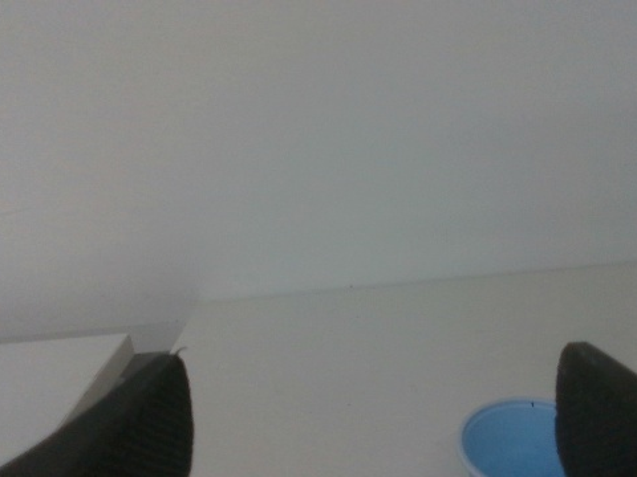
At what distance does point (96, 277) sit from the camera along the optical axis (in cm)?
68.1

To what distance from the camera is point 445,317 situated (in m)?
0.569

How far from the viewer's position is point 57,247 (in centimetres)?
67.1

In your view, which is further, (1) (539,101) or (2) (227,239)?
(2) (227,239)

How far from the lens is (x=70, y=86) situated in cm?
60.6

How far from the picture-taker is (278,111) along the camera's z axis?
0.598 metres

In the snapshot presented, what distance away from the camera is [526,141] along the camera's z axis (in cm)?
59.1

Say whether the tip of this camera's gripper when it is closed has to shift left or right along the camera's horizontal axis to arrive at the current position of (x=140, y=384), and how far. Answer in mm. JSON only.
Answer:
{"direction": "left", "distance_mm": 42}

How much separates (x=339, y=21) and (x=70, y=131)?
0.288m

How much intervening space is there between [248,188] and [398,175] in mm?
156

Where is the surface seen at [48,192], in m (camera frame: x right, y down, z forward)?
(-0.280, -0.048, 0.649)

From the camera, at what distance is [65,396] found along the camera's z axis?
0.526 meters

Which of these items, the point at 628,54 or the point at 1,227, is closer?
the point at 628,54

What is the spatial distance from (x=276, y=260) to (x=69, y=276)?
22.9 cm

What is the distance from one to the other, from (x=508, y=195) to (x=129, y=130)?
391 millimetres

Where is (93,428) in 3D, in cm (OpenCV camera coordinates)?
(-3.2, 2.7, 8.9)

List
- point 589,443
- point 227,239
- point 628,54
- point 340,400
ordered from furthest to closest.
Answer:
point 227,239
point 628,54
point 340,400
point 589,443

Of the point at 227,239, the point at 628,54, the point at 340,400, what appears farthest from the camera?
the point at 227,239

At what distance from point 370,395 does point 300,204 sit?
0.771 feet

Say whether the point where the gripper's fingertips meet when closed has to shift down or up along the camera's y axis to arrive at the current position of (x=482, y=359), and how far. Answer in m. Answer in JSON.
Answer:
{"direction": "down", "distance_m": 0.072}

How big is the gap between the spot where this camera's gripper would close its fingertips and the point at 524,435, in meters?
0.231

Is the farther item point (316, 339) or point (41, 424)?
point (316, 339)

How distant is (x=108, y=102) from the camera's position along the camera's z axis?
0.609 metres

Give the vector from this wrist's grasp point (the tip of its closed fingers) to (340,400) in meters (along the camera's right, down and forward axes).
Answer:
(0.005, 0.098, 0.350)

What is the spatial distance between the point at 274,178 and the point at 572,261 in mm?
334

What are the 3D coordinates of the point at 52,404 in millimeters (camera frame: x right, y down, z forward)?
(-219, 138, 516)

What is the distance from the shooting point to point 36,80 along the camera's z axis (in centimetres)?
60.6
